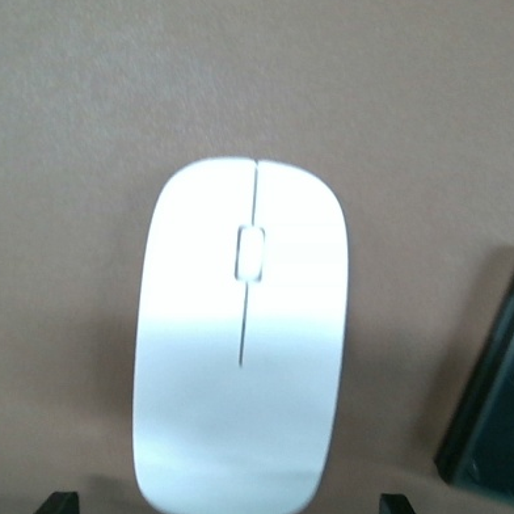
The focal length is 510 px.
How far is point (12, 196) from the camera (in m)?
0.154
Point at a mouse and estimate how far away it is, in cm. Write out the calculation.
Position in the image: (241, 324)
Edges: (136, 333), (341, 350)
Size in pixels = sqrt((341 - 136)**2 + (350 - 333)**2) = 206 px
Actual size ~ 5.6 cm
Distance = focal length * actual size / size in pixels = 510 * 5.6 / 206 = 13.9 cm
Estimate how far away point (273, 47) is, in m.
0.150
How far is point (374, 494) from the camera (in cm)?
17.5
